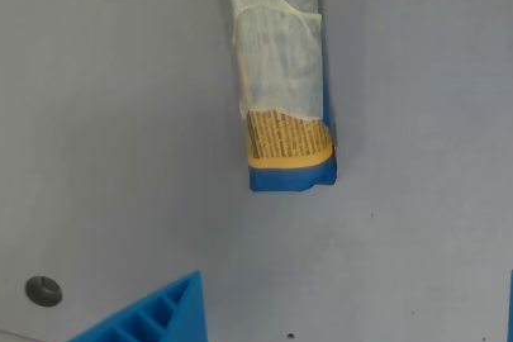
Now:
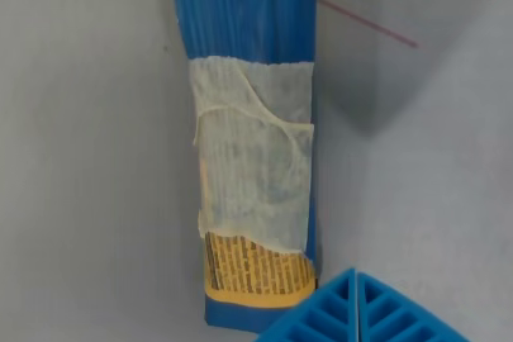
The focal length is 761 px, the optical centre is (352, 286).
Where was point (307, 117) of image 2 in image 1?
[315, 8]
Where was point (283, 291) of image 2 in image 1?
[308, 153]
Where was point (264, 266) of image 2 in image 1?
[292, 133]
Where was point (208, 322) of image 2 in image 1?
[252, 189]
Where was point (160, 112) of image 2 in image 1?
[205, 23]
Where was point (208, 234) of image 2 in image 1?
[248, 113]
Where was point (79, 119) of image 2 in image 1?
[146, 35]
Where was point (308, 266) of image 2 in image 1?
[325, 132]
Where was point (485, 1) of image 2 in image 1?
out of view
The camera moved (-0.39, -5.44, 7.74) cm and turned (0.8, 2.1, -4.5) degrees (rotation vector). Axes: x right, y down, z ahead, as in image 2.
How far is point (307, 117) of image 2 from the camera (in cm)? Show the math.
Match in image 1: (315, 8)
Lens distortion: small
With the camera's turn undone = (315, 8) rotated by (-0.8, -2.1, 4.5) degrees = (309, 16)
Shift in y = 16 - 117 = -101 px
Pixels from centre = 16 - 286 = -270 px
Depth = (focal length · move down - pixels from centre · move ahead) / shift = (761 · (-5.44) - (-270) · 7.74) / (-101) = (-4139.84 - (-2089.8)) / (-101) = -2050.04 / (-101) = 20.3 cm
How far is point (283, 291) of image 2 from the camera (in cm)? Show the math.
Match in image 1: (308, 153)
Lens distortion: small
With the camera's turn undone = (308, 153) rotated by (-0.8, -2.1, 4.5) degrees = (290, 159)
Shift in y = 159 - 291 = -132 px
Pixels from centre = 159 - 286 = -127 px
Depth = (focal length · move down - pixels from centre · move ahead) / shift = (761 · (-5.44) - (-127) · 7.74) / (-132) = (-4139.84 - (-982.98)) / (-132) = -3156.86 / (-132) = 23.9 cm
